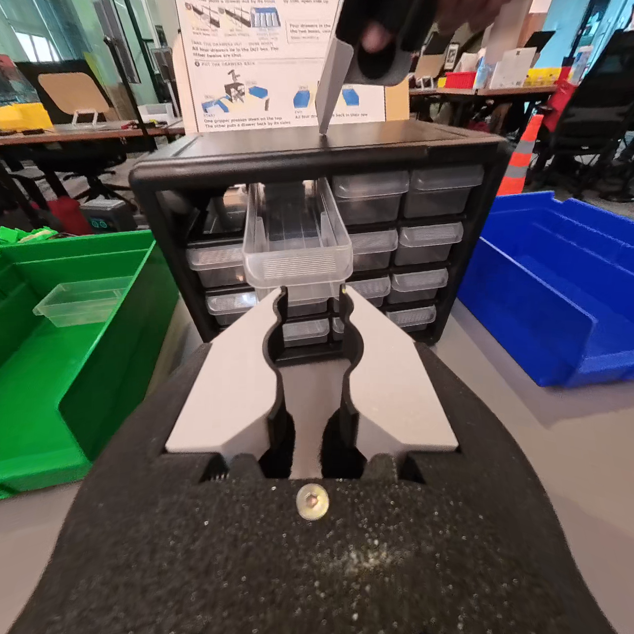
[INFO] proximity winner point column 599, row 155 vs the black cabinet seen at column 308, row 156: the black cabinet seen at column 308, row 156
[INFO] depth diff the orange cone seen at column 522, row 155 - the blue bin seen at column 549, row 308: 123.7 cm
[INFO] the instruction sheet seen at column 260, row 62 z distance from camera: 38.0 cm
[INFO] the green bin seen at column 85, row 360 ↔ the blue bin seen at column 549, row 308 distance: 39.2 cm
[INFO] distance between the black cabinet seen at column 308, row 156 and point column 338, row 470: 24.3 cm
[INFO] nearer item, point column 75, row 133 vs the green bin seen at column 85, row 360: the green bin seen at column 85, row 360
